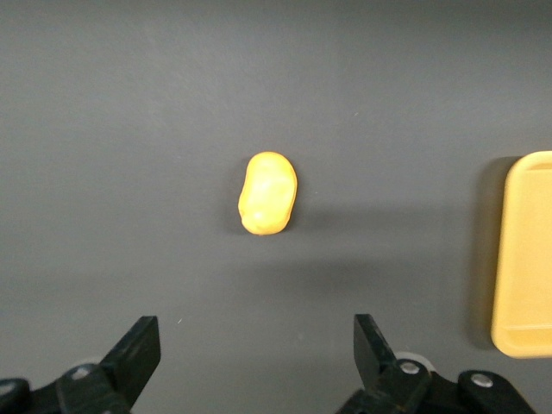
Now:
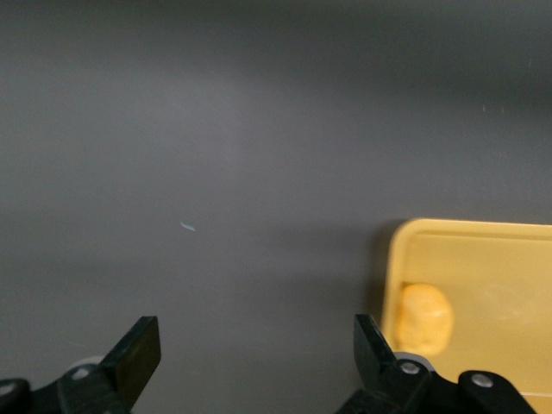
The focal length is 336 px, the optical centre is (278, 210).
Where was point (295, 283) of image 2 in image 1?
[401, 234]
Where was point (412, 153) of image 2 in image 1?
[520, 85]
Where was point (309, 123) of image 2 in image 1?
[412, 61]
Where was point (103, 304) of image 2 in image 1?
[200, 277]
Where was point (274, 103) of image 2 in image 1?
[374, 41]
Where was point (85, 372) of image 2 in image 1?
on the gripper
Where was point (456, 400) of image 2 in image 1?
on the gripper
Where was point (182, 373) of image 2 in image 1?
[287, 339]
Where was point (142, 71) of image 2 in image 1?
[229, 14]
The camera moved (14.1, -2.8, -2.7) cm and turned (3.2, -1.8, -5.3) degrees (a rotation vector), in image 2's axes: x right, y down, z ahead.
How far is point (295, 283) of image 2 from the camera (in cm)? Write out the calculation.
In image 1: (401, 234)
Lens distortion: small
With the camera's turn undone = (401, 234) rotated by (-3.2, 1.8, 5.3) degrees = (410, 265)
Parallax in x = 410 − 295 = 115 px
Pixels from centre = 410 − 278 = 132 px
Depth = (focal length × move right − pixels from centre × move ahead) ÷ parallax = (336 × 14.1 − 132 × (-2.7)) ÷ 115 = (4737.6 − (-356.4)) ÷ 115 = 5094 ÷ 115 = 44.3 cm
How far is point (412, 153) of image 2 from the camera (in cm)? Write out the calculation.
In image 1: (520, 85)
Lens distortion: small
With the camera's turn undone = (520, 85) rotated by (-3.2, 1.8, 5.3) degrees = (542, 127)
Parallax in x = 542 − 412 = 130 px
Pixels from centre = 542 − 278 = 264 px
Depth = (focal length × move right − pixels from centre × move ahead) ÷ parallax = (336 × 14.1 − 264 × (-2.7)) ÷ 130 = (4737.6 − (-712.8)) ÷ 130 = 5450.4 ÷ 130 = 41.9 cm
